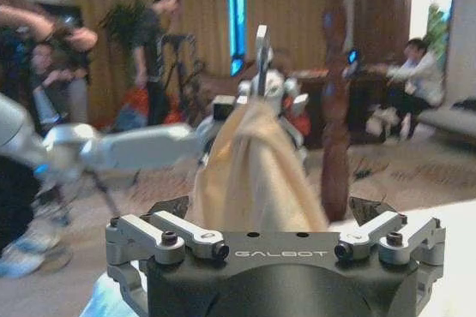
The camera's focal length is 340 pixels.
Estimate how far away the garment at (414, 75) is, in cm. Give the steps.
Physical span ≈ 48.8 cm
Edge pixels: (408, 60), (425, 99)
Span in the image = √((425 - 408)² + (99 - 60)²) = 43 px
Depth = focal length · physical span / span in the image = 340 · 48.8 / 43 = 385.9 cm
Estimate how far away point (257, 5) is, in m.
5.120
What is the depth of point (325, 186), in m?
1.145
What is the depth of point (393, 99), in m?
3.771
